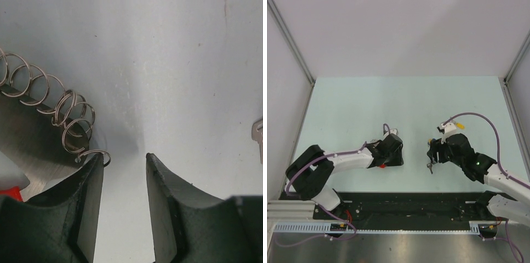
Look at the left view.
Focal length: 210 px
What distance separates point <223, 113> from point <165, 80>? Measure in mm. Straight line: 64 mm.
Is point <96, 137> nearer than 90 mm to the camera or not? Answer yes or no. no
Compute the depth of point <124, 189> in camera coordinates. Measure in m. Approximately 0.171 m.
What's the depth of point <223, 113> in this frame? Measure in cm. That's 17.9 cm.
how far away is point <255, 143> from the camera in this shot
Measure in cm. 20.6 cm, roughly.
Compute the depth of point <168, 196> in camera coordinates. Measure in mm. Estimated at 79 mm.
